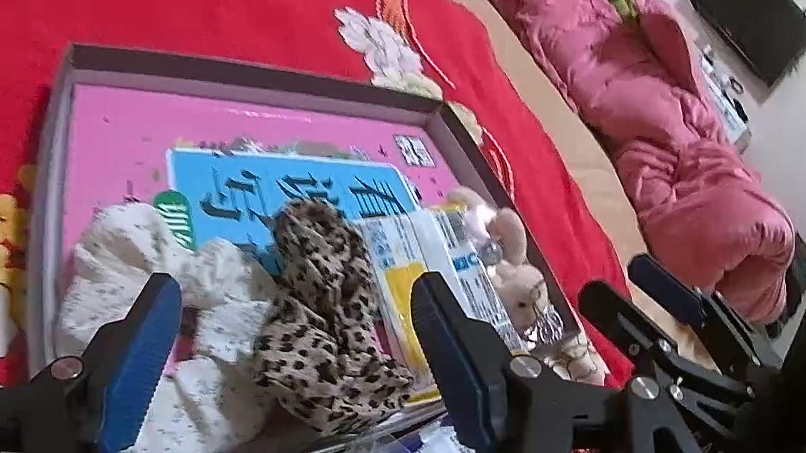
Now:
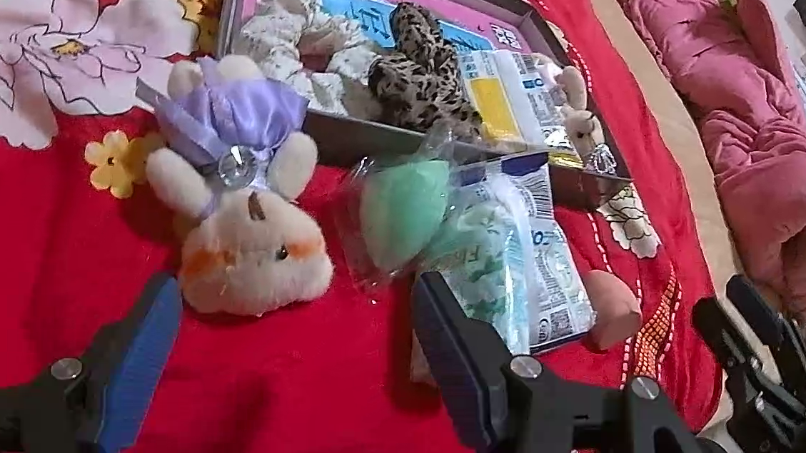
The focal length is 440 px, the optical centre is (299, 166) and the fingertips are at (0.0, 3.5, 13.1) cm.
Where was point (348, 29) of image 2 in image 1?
[214, 276]
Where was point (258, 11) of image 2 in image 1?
[81, 270]
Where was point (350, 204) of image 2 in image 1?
out of view
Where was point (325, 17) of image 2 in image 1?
[179, 258]
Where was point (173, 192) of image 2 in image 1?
out of view
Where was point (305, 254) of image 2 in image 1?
out of view
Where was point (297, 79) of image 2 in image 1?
[156, 389]
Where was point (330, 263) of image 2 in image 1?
out of view
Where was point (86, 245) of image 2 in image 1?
out of view
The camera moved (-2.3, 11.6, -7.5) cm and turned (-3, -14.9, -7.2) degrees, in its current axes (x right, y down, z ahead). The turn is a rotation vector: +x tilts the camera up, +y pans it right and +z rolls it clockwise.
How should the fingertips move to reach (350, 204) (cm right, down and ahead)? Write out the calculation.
In image 1: out of view, so can't triangulate
Depth by eye ~ 20.3 cm
Right of the camera = (x - centre x) * depth / focal length = (350 - 299) * 20.3 / 440 = 2.4 cm
Down from the camera = (y - centre y) * depth / focal length = (204 - 166) * 20.3 / 440 = 1.8 cm
From the fingertips = (right, down, depth) - fingertips = (2.4, 1.8, 20.3) - (0.0, 3.5, 13.1) = (2.4, -1.7, 7.2) cm
Would closing now pinch that exact spot? no
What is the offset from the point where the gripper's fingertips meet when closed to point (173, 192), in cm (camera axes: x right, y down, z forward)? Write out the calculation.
In image 1: out of view, so can't triangulate
Depth by eye ~ 15.7 cm
Right of the camera = (x - centre x) * depth / focal length = (173 - 299) * 15.7 / 440 = -4.5 cm
Down from the camera = (y - centre y) * depth / focal length = (192 - 166) * 15.7 / 440 = 0.9 cm
From the fingertips = (right, down, depth) - fingertips = (-4.5, 0.9, 15.7) - (0.0, 3.5, 13.1) = (-4.5, -2.6, 2.6) cm
Would closing now pinch that exact spot? no
